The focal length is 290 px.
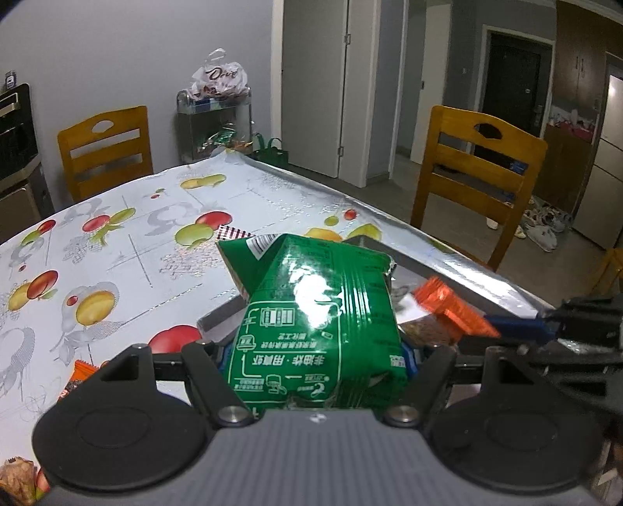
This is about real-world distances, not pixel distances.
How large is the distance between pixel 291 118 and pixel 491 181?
225.6cm

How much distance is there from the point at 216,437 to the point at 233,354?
0.045m

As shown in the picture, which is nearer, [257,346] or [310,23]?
[257,346]

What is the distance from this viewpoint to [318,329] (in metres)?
0.100

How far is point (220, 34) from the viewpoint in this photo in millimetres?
1081

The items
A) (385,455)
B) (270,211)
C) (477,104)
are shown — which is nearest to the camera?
(385,455)

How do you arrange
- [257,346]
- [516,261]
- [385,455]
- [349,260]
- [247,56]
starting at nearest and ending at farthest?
[385,455] < [257,346] < [349,260] < [247,56] < [516,261]

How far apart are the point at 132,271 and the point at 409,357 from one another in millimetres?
319

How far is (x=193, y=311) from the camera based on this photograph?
0.253 m

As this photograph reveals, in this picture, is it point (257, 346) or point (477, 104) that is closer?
point (257, 346)

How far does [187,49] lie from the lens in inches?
40.21

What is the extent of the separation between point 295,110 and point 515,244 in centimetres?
225.4

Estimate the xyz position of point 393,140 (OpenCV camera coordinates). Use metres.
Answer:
(0.705, -1.090, 2.424)

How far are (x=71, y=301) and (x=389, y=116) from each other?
2553 millimetres

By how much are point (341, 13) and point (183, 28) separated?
143.0 cm

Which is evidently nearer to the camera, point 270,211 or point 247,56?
point 270,211

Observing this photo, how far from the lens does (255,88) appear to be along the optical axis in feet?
4.583

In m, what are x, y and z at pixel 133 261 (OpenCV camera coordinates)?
(-0.229, 0.003, 0.311)

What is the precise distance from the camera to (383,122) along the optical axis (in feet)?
7.278

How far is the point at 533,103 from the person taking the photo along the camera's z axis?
7.898ft

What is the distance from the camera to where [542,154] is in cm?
64.1

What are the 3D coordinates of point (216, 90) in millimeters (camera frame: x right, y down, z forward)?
(-432, -732, 1044)

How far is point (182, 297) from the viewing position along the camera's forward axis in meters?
0.268
